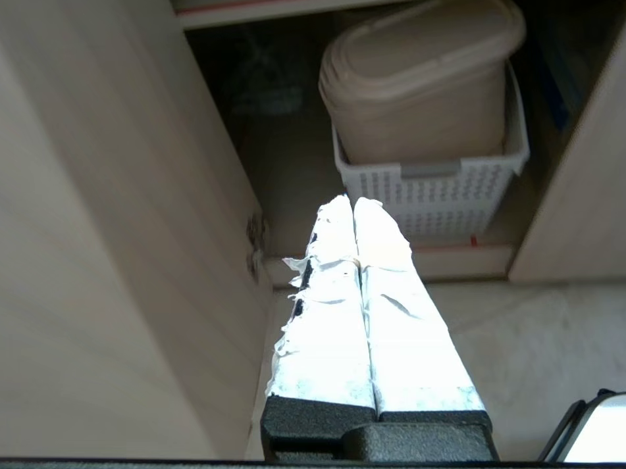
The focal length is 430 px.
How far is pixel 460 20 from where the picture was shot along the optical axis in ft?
1.66

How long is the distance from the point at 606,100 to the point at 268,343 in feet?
2.01

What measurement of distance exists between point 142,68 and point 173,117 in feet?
0.20

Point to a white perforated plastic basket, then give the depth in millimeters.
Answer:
[431, 191], 631 millimeters

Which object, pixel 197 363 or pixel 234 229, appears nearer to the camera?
pixel 197 363

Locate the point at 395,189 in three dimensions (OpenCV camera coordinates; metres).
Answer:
(0.121, -0.067, 0.628)

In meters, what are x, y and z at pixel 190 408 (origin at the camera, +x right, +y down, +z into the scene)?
(-0.137, 0.195, 0.472)

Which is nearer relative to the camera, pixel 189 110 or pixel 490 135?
pixel 189 110

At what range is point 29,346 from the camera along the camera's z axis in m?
0.28

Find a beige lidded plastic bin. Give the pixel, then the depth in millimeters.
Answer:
(422,82), 499 millimeters

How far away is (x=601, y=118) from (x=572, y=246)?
10.08 inches

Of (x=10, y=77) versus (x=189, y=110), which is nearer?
(x=10, y=77)

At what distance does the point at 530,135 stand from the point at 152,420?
2.187 feet

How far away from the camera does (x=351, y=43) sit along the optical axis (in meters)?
0.54

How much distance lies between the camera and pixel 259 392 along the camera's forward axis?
28.23 inches

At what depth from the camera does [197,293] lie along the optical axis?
0.48 meters

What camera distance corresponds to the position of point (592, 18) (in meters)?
0.66

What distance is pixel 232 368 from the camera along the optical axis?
1.919 ft

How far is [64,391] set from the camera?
0.30 metres
